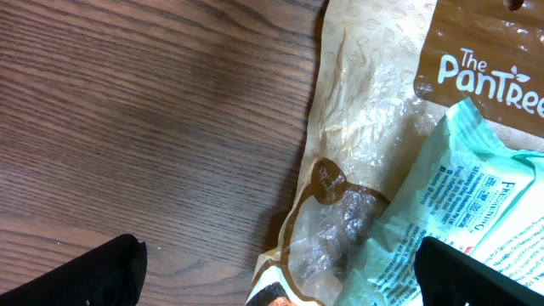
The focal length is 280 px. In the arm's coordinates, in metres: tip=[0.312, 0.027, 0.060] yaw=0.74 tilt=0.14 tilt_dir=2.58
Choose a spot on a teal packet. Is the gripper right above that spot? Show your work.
Teal packet: at (473, 179)
Where the gripper would land: (276, 173)
Gap right in the picture ≈ 0.067 m
Gap up in the picture ≈ 0.026 m (as if seen from straight overhead; perspective puts the point's pixel below the landing spot)
Picture right, in the arm's axes = (cos(yaw), sin(yaw)) = (cos(0.74), sin(0.74)) = (0.738, 0.674)
Picture up, in the arm's axes = (-sin(yaw), cos(yaw)) = (-0.674, 0.738)
Move = gap right · picture right + gap up · picture up = 0.067 · (0.738, 0.674) + 0.026 · (-0.674, 0.738) = (0.032, 0.064) m
Target = tip + move = (0.312, 0.027) + (0.032, 0.064) = (0.344, 0.091) m
Distance to move = √(0.032² + 0.064²) = 0.072 m
Lined up (within 0.02 m)? 0.072 ≥ 0.02, so no
